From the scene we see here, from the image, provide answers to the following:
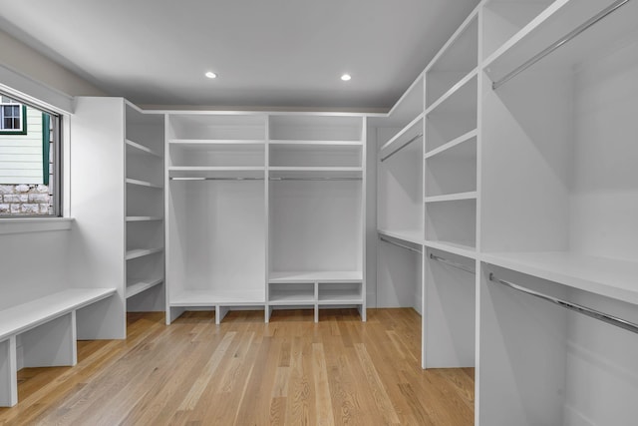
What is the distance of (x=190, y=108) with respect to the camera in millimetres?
3934

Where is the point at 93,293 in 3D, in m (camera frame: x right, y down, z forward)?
(-1.93, 0.69, 2.82)

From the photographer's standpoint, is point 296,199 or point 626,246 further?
point 296,199

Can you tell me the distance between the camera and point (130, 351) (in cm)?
275

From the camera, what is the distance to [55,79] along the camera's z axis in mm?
2914

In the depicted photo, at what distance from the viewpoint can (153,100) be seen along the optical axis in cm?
375

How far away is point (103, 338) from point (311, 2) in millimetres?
3246

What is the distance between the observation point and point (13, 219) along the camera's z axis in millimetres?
2389

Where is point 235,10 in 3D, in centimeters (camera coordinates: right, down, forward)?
(-53, -128, 210)

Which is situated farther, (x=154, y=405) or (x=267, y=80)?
(x=267, y=80)

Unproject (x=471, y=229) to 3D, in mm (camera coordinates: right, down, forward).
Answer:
(1089, 121, 2367)

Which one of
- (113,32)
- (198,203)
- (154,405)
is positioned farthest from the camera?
(198,203)

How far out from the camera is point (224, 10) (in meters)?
2.10

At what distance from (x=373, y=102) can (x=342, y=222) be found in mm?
1444

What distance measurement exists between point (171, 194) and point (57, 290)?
1.28 metres

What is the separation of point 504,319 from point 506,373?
0.87 feet

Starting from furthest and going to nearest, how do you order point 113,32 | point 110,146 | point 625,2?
point 110,146
point 113,32
point 625,2

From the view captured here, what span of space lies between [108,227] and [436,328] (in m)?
2.91

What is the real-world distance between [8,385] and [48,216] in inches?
55.7

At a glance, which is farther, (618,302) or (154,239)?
(154,239)

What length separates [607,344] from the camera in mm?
1473

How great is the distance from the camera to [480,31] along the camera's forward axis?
1.62 meters

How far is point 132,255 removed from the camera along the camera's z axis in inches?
125
